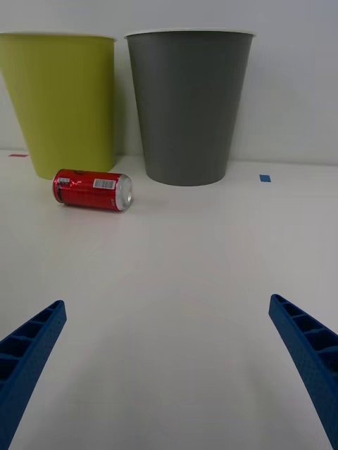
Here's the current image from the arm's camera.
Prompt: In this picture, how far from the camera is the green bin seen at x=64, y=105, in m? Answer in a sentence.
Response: Seen from the camera, the green bin seen at x=64, y=105 lies at a depth of 0.439 meters.

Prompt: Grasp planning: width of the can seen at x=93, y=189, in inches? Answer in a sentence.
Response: The can seen at x=93, y=189 has a width of 2.1 inches.

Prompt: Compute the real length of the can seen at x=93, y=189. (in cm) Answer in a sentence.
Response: The span of the can seen at x=93, y=189 along its longest direction is 11.3 centimeters.

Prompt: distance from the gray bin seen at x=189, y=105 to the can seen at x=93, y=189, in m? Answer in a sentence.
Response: Between the gray bin seen at x=189, y=105 and the can seen at x=93, y=189, the distance is 0.190 meters.

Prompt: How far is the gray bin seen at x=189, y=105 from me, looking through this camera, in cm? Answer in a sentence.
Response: The gray bin seen at x=189, y=105 has a depth from the camera of 41.3 centimeters.

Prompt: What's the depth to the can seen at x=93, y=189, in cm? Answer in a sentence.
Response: The distance from the camera to the can seen at x=93, y=189 is 38.0 centimeters.

